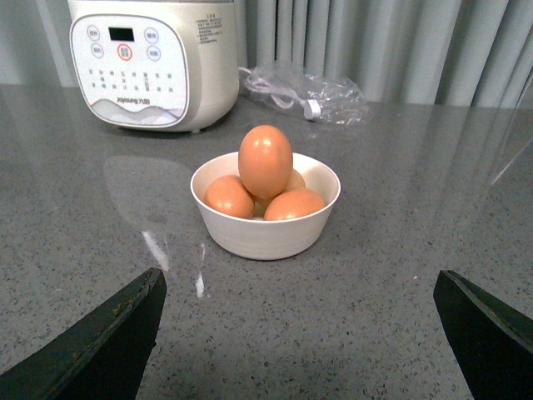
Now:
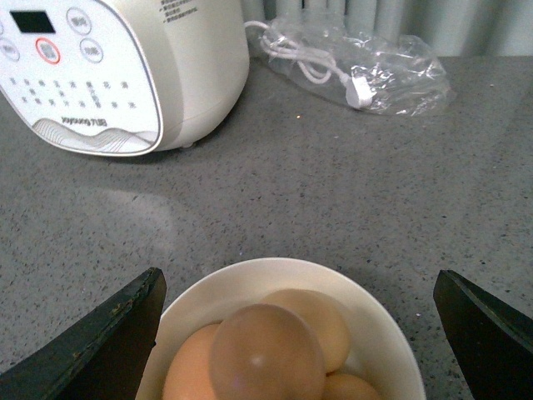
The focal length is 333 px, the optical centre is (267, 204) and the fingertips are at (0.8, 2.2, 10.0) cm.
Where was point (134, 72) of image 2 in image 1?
[177, 68]
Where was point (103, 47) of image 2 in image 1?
[162, 51]
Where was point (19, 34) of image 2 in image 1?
[109, 40]
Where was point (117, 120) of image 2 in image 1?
[157, 100]
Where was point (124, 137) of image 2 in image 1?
[159, 113]
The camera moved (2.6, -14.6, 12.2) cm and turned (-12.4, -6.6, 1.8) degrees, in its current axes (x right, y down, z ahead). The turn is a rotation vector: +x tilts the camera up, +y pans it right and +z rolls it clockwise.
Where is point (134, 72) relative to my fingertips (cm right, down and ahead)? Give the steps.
In image 1: (177, 68)
Lens distortion: small
Without the rotation = (177, 68) rotated by (12.4, 6.6, -1.8) degrees = (203, -18)
Shift in y = -18 − 72 = -90 px
Pixels from centre = -18 − 204 = -222 px
Depth = (focal length × move down − pixels from centre × move ahead) ÷ shift = (333 × (-14.6) − (-222) × 12.2) ÷ (-90) = (-4861.8 − (-2708.4)) ÷ (-90) = -2153.4 ÷ (-90) = 23.9 cm
Right of the camera = (x − centre x) × depth ÷ focal length = (134 − 267) × 23.9 ÷ 333 = -9.5 cm
Down from the camera = (y − centre y) × depth ÷ focal length = (72 − 204) × 23.9 ÷ 333 = -9.5 cm
From the fingertips = (right, down, depth) − fingertips = (-9.5, -9.5, 23.9) − (0.8, 2.2, 10.0) = (-10.3, -11.7, 13.9) cm
Between the fingers? no
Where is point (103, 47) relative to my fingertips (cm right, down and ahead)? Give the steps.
In image 1: (162, 51)
Lens distortion: small
Without the rotation = (162, 51) rotated by (12.4, 6.6, -1.8) degrees = (186, -37)
Shift in y = -37 − 47 = -84 px
Pixels from centre = -37 − 204 = -241 px
Depth = (focal length × move down − pixels from centre × move ahead) ÷ shift = (333 × (-14.6) − (-241) × 12.2) ÷ (-84) = (-4861.8 − (-2940.2)) ÷ (-84) = -1921.6 ÷ (-84) = 22.9 cm
Right of the camera ≈ -11.4 cm
Down from the camera ≈ -11.0 cm
From the fingertips = (right, down, depth) − fingertips = (-11.4, -11.0, 22.9) − (0.8, 2.2, 10.0) = (-12.2, -13.2, 12.9) cm
Between the fingers? no
